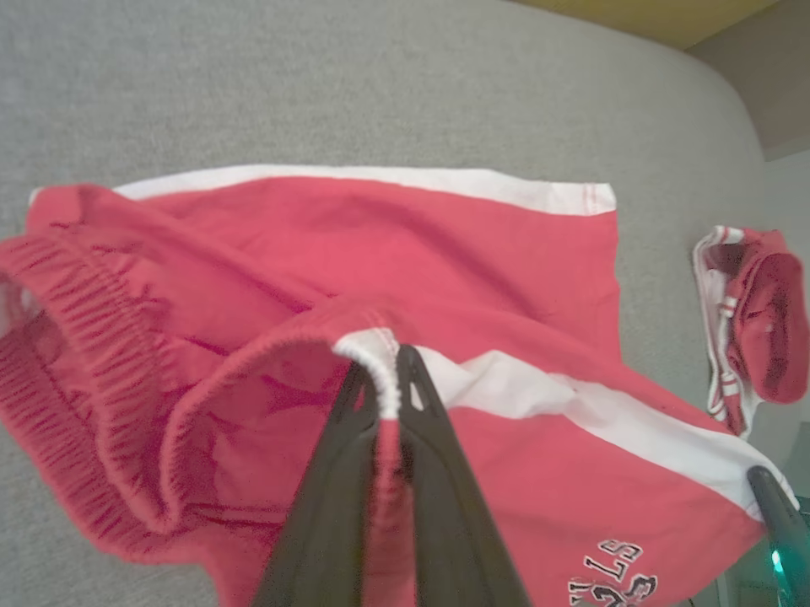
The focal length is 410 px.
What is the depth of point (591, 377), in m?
0.20
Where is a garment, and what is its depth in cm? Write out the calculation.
Position in the image: (747, 271)
Edges: (745, 229), (762, 400)
Size in pixels = √((762 - 745)² + (400 - 229)²) = 172 px
Actual size ≈ 12.7 cm
Distance from the camera = focal length × actual size / size in pixels = 410 × 12.7 / 172 = 30.3 cm
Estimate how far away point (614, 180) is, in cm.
26.2
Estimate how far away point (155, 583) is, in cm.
13.1
